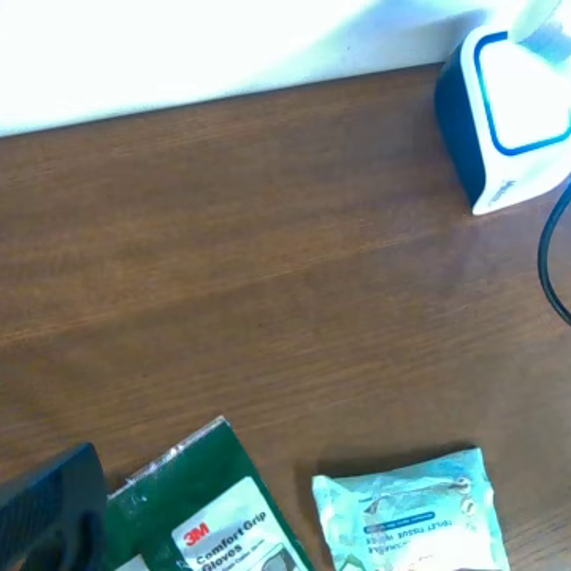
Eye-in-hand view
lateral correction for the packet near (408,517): right
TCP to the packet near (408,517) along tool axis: 7 in
